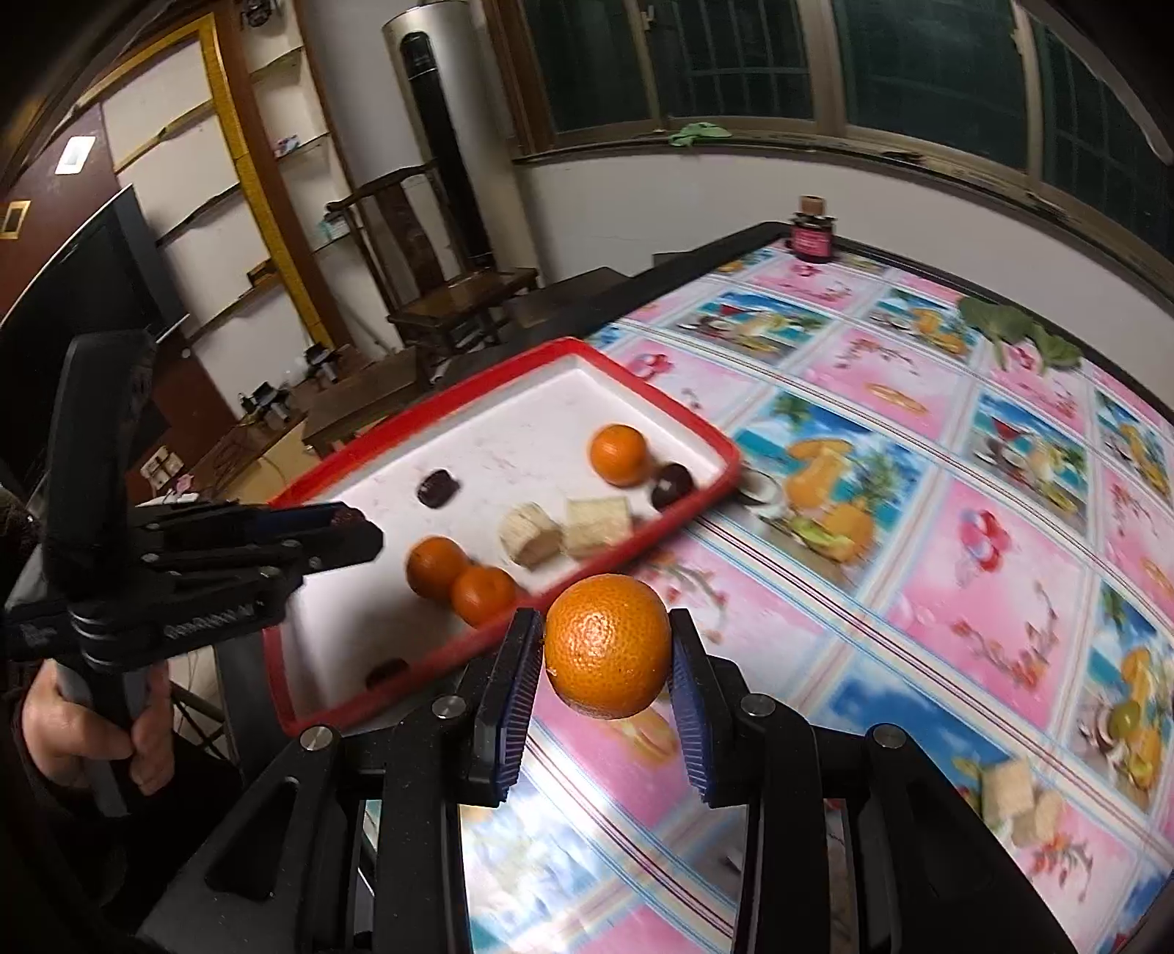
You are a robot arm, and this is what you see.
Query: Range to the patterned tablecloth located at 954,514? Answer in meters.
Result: 0.218 meters
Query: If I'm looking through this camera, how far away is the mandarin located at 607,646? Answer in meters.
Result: 0.102 meters
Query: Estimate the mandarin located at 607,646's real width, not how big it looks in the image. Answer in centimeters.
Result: 3.1 centimeters
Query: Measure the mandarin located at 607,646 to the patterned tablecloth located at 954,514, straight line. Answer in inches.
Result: 9.9 inches
